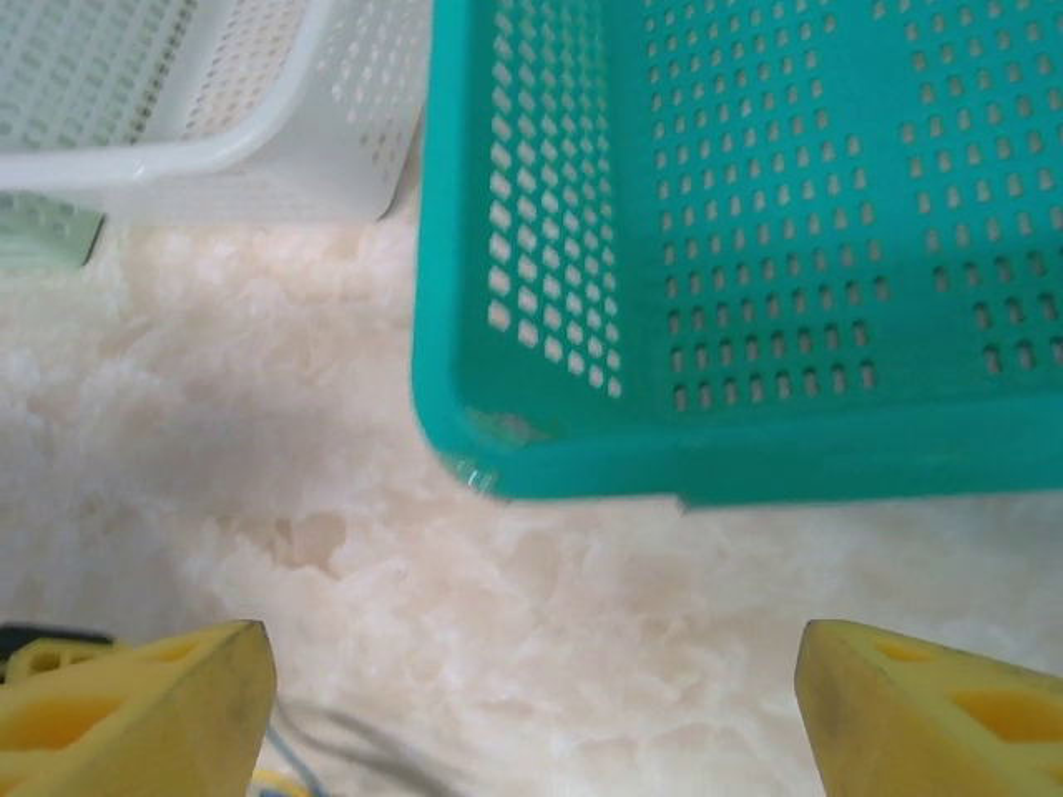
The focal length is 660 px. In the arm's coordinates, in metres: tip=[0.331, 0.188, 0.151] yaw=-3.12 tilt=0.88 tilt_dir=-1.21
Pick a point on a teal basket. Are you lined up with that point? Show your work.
Teal basket: pixel (743, 241)
Where the gripper would land if lowered straight down: (694, 651)
Offset right in the image: about 0.033 m
Offset up in the image: about 0.147 m
Image right, in the arm's axes = (cos(yaw), sin(yaw)) = (cos(-3.12), sin(-3.12)) = (-1.000, -0.022)
Image up, in the arm's axes = (-sin(yaw), cos(yaw)) = (0.022, -1.000)
Move = offset right * image right + offset up * image up = 0.033 * (-1.000, -0.022) + 0.147 * (0.022, -1.000) = (-0.030, -0.148) m
New position = tip + move = (0.331, 0.188) + (-0.030, -0.148) = (0.301, 0.040) m
Length of the move = sqrt((-0.030)^2 + (-0.148)^2) = 0.151 m
Lined up (within 0.02 m)? 0.151 >= 0.02, so no
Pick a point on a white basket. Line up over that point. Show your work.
White basket: pixel (150, 108)
Where the gripper would land if lowered straight down: (694, 651)
Offset right in the image: about -0.296 m
Offset up in the image: about 0.316 m
Image right, in the arm's axes = (cos(yaw), sin(yaw)) = (cos(-3.12), sin(-3.12)) = (-1.000, -0.022)
Image up, in the arm's axes = (-sin(yaw), cos(yaw)) = (0.022, -1.000)
Move = offset right * image right + offset up * image up = -0.296 * (-1.000, -0.022) + 0.316 * (0.022, -1.000) = (0.303, -0.309) m
New position = tip + move = (0.331, 0.188) + (0.303, -0.309) = (0.634, -0.121) m
Length of the move = sqrt(0.303^2 + (-0.309)^2) = 0.433 m
Lined up to begin with (within 0.02 m)? 0.433 >= 0.02, so no
